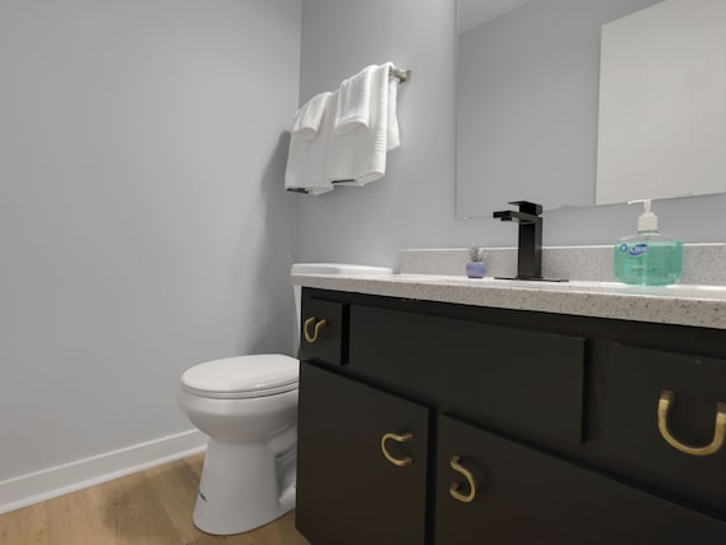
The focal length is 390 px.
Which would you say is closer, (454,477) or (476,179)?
(454,477)

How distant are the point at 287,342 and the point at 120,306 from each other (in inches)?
30.3

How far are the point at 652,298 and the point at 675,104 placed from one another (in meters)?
0.68

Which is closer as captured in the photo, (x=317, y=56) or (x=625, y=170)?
(x=625, y=170)

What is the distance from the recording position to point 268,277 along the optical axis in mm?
1875

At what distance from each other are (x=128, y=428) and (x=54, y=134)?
111cm

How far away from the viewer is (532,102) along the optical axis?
1108 mm

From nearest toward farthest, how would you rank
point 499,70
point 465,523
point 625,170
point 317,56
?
point 465,523, point 625,170, point 499,70, point 317,56

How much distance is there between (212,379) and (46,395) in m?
0.67

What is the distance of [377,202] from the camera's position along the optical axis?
155cm

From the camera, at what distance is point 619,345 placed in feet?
1.60

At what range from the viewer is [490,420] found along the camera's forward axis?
0.63 m

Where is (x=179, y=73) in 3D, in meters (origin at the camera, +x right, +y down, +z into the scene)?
(-0.76, -0.82, 1.56)

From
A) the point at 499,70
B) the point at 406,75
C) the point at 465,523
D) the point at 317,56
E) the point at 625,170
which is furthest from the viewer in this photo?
the point at 317,56

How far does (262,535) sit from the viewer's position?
3.87ft

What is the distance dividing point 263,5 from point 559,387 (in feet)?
6.70

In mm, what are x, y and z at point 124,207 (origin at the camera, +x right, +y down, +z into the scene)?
(-914, -248, 1443)

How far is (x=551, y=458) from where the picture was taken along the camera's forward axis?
0.55 m

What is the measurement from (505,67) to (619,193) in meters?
0.51

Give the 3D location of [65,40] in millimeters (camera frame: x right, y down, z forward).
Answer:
(-1039, -810, 1308)

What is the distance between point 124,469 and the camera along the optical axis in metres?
1.46

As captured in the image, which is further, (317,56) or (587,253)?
(317,56)

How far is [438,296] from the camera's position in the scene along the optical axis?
2.18 ft
